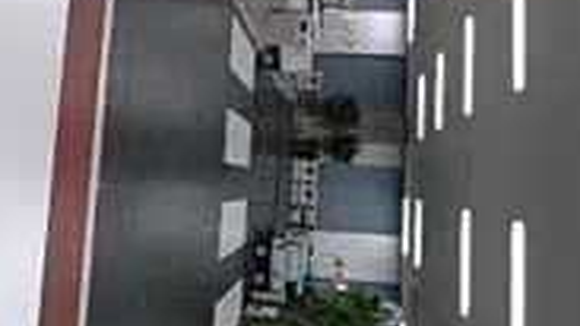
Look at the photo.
From the surface at (80, 267) to the surface at (299, 204) it is 10.1 metres.
Seen from the camera, the surface at (299, 204) lies at a depth of 13.2 metres.
Of the surface at (575, 33) and the surface at (508, 36), the camera is closer to the surface at (575, 33).
Looking through the camera, the surface at (153, 292) is about 4.4 metres away.
As the crow flies, the surface at (179, 235) to the surface at (508, 36) is 4.1 metres.
